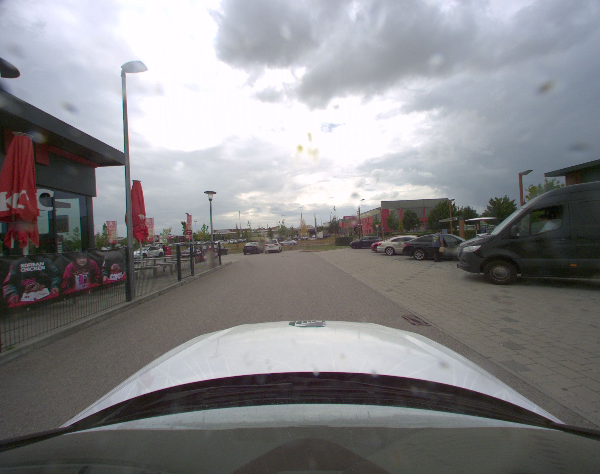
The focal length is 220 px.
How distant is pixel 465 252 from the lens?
6922 millimetres

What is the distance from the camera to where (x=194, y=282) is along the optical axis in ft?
26.6

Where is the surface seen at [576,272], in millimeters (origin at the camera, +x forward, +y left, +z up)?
(5426, -6583, -886)

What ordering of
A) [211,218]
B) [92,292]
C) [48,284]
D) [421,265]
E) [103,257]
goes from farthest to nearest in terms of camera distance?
[211,218] → [421,265] → [103,257] → [92,292] → [48,284]

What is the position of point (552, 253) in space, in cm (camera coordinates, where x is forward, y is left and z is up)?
(566, -626, -45)

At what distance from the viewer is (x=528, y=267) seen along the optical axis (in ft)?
19.4

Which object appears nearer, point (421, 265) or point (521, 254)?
point (521, 254)

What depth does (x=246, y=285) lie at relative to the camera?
734cm

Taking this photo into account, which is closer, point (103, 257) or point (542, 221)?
point (103, 257)

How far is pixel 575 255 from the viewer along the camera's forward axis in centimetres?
545

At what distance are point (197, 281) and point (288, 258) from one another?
30.8 feet

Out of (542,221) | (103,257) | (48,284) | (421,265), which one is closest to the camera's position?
(48,284)

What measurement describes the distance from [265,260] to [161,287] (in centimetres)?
870

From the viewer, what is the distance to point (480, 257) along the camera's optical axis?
657 centimetres

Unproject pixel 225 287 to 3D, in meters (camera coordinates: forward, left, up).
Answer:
(7.08, 2.49, -1.61)

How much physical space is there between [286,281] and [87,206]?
39.7ft

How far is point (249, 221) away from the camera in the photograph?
1421 inches

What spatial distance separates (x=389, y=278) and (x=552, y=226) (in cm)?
438

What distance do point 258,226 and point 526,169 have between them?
56987mm

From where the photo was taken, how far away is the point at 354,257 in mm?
15819

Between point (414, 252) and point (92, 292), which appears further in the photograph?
point (414, 252)

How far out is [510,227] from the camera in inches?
240

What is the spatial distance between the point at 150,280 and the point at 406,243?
1269 centimetres
